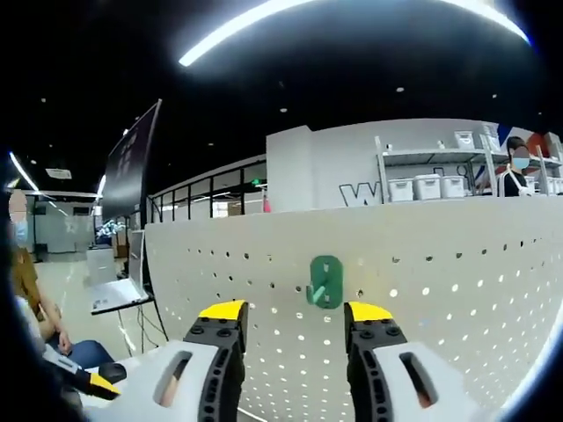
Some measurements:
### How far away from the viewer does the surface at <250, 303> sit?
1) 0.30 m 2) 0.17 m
2

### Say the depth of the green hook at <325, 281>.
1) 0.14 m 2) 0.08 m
1

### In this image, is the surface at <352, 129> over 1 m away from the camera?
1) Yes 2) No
1

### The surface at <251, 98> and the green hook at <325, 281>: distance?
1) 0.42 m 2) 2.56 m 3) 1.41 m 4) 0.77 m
2

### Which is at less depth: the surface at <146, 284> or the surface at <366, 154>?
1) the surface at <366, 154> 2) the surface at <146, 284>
2

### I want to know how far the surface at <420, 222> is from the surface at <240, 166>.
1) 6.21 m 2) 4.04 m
2

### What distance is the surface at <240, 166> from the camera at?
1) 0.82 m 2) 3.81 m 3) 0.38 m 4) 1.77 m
2

